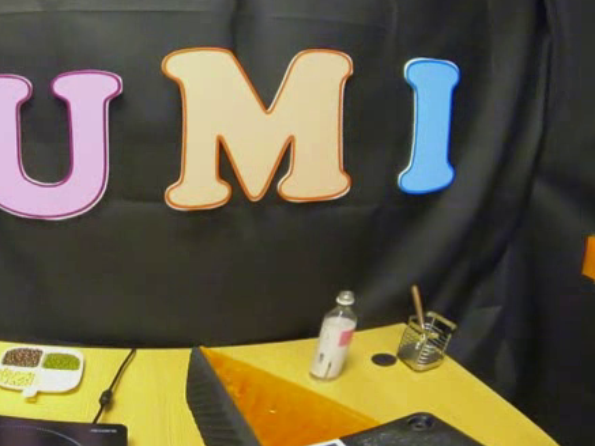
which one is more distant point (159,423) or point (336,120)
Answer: Point (336,120).
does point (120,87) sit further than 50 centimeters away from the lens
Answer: Yes.
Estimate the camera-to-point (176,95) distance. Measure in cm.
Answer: 68.4 centimeters.
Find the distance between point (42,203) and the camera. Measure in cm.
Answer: 65.8 centimeters.
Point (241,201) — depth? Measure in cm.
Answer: 76.3 centimeters.
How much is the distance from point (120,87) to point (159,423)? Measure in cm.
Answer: 62.2 centimeters.
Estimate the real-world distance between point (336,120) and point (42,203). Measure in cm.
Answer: 55.4 centimeters.
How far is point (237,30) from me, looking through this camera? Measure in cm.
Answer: 68.8 centimeters.
